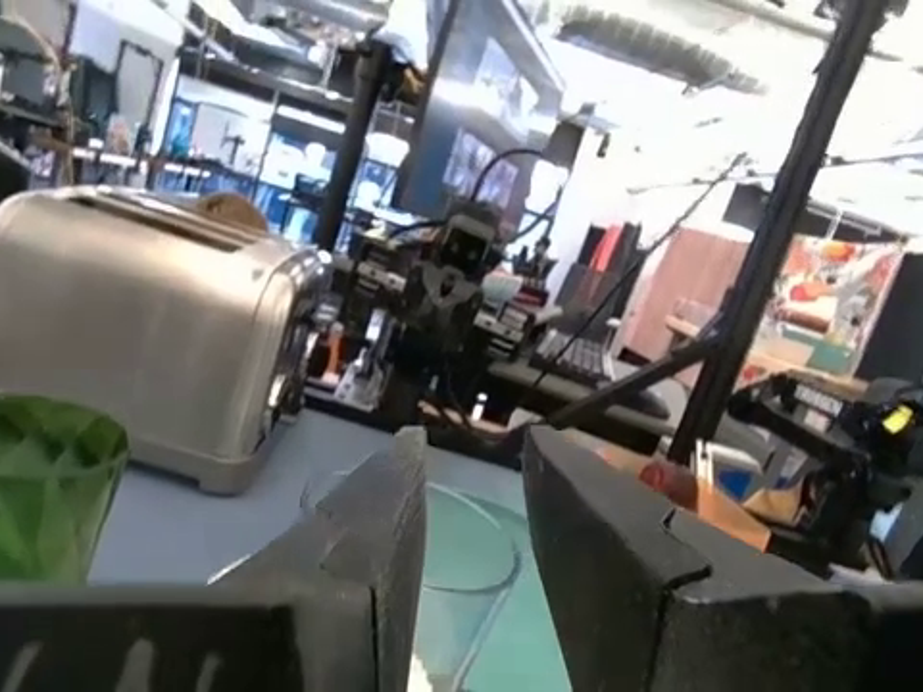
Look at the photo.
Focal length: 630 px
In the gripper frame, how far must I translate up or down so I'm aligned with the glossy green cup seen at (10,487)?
Down by 8.9 centimeters
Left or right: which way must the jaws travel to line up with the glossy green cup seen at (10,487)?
Left
